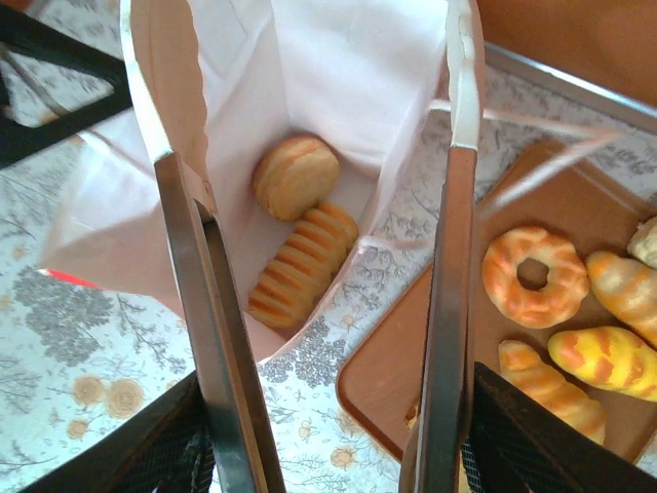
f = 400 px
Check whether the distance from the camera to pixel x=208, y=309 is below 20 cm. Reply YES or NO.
YES.

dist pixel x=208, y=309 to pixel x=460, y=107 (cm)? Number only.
7.9

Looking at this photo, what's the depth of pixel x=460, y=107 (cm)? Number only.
10.3

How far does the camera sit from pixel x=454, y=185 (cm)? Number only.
9.5

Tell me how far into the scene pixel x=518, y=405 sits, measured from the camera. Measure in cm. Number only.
6.9

